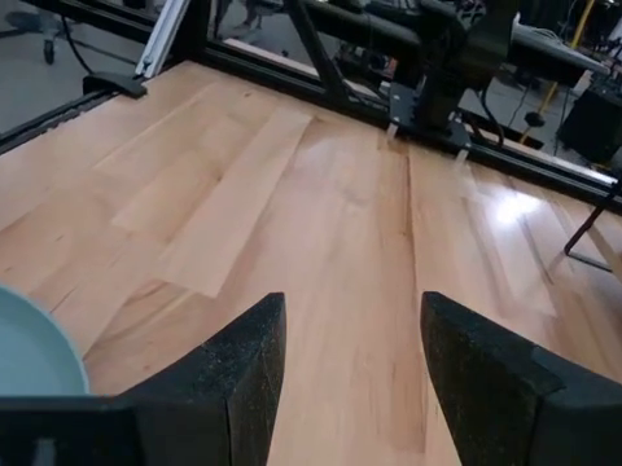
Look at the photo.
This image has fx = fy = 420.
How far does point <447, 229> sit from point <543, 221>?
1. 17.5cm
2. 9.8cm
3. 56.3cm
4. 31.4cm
1
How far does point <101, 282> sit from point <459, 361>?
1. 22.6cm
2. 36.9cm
1
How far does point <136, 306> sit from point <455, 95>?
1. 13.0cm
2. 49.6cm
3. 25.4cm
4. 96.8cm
2
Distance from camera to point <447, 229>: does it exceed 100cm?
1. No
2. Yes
1
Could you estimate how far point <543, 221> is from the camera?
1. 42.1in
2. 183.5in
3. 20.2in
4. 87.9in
3
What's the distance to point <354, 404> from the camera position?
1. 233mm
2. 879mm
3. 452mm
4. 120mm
1
